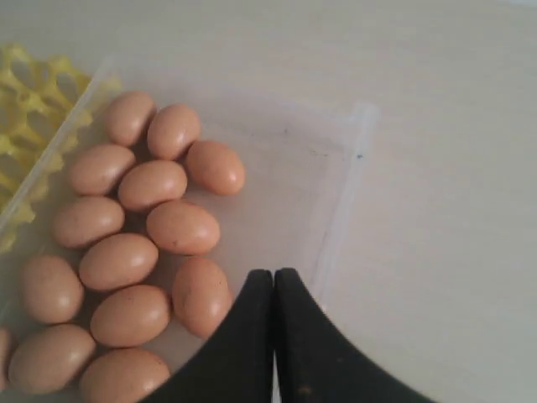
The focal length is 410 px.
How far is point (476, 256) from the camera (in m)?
0.361
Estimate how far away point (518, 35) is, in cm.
47.1
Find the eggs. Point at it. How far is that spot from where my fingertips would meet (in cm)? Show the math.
Where the fingertips would meet: pixel (272, 301), depth ≈ 12.0 cm
Eggs: pixel (151, 184), depth ≈ 33.4 cm
Forward = object depth - fingertip depth = 33.4 - 12.0 = 21.4 cm
Right of the fingertips ≈ -9.5 cm
Down from the fingertips ≈ -3.5 cm
Total distance = sqrt(forward^2 + right^2 + down^2) = sqrt(21.4^2 + (-9.5)^2 + (-3.5)^2) = 23.7 cm
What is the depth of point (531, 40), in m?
0.468
